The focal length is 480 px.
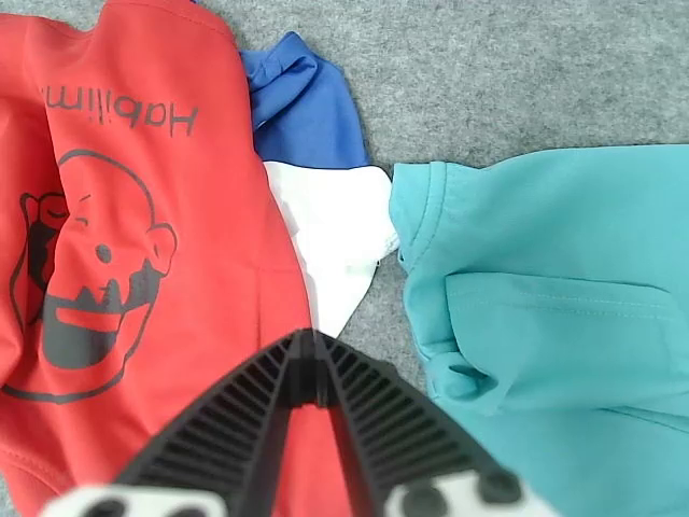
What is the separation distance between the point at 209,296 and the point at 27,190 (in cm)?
11.5

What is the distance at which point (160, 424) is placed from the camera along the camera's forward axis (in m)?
0.230

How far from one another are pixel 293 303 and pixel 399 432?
0.147 metres

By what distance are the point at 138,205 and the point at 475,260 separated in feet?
0.568

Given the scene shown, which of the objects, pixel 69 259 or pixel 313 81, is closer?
pixel 69 259

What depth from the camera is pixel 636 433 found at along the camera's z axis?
0.241 m

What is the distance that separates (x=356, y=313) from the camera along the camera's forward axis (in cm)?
26.5

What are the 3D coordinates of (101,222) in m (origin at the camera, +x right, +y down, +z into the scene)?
(-0.123, -0.019, 0.248)

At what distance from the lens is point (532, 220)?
0.797 ft

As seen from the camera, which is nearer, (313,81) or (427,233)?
(427,233)

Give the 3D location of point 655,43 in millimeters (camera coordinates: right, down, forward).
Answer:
(177, -123, 276)

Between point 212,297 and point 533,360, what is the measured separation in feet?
0.517

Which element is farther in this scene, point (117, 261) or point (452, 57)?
point (452, 57)

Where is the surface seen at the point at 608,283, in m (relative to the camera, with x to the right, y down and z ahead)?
(0.137, 0.012, 0.252)

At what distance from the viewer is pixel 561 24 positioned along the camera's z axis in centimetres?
28.4

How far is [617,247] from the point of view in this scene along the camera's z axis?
25.3 centimetres

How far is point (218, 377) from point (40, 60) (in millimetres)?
212

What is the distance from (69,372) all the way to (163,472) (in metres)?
0.185

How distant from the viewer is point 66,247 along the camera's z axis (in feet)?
0.817

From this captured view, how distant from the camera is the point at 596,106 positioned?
273 millimetres

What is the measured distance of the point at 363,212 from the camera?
25.4 cm
